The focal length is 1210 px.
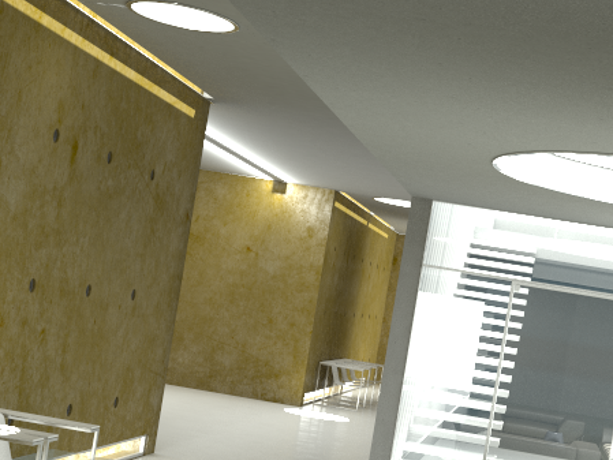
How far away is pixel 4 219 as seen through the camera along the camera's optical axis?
25.3 feet

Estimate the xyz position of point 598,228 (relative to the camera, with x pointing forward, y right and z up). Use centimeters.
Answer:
(1051, 257, 2)

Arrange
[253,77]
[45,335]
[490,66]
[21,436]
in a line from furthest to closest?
[253,77], [45,335], [21,436], [490,66]

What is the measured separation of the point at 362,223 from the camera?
69.8ft

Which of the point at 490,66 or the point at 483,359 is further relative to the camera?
the point at 483,359

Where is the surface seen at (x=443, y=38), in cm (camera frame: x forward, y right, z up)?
(453, 51, 71)

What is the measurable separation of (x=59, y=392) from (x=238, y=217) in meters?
9.72

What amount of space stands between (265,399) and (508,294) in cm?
821

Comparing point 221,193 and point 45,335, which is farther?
point 221,193

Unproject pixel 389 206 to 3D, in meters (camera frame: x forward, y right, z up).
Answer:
(19.67, 1.35, 0.37)

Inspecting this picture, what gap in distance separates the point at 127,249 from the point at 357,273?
39.0ft

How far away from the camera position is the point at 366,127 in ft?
23.4

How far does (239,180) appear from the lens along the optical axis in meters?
18.6

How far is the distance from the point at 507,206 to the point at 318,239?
8.12 meters

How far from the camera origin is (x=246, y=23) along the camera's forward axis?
782 centimetres

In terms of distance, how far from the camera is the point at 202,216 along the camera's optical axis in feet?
61.1

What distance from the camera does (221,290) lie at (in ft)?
60.6

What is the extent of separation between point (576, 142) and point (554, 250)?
4377 millimetres

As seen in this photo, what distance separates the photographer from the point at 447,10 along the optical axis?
410 centimetres

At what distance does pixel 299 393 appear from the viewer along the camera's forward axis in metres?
18.1

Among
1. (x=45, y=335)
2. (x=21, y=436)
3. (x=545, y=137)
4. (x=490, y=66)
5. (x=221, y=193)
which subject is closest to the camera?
(x=490, y=66)

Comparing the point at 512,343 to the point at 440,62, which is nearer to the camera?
the point at 440,62

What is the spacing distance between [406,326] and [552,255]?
1445mm
